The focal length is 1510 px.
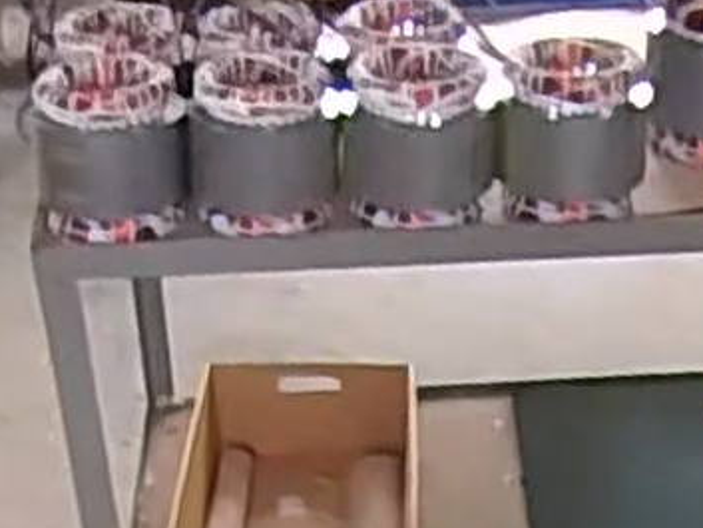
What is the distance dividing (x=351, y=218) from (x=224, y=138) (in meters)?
0.157

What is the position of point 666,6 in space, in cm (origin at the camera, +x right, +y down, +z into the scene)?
(34.8, -28.4, 168.6)

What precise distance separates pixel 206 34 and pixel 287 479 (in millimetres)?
816

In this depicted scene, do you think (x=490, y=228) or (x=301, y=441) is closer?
(x=490, y=228)

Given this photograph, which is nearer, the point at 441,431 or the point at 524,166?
the point at 524,166

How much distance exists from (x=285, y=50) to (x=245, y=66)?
2.52 inches

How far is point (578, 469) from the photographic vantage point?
126.9cm

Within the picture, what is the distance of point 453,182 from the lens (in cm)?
155.9

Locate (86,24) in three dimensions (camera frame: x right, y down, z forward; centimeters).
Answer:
(-29.6, -26.7, 168.6)

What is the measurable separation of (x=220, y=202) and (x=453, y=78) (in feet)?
0.889

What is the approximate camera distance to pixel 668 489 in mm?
1228

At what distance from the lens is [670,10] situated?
168.5cm

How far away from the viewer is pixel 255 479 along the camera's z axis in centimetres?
221.7

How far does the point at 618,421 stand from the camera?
1324mm

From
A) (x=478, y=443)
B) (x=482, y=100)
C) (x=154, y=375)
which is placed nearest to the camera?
(x=482, y=100)

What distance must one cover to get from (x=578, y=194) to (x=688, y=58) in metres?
0.242

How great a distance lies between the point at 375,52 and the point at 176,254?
0.304 metres

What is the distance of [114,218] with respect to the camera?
154.7 centimetres

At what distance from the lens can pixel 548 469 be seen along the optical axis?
4.165 feet

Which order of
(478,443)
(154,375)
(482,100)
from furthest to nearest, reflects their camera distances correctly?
(154,375), (478,443), (482,100)

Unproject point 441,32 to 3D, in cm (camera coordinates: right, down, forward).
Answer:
(9.7, -25.2, 165.3)

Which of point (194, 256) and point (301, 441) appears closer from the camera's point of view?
point (194, 256)

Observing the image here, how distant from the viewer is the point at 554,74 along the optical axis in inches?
60.24
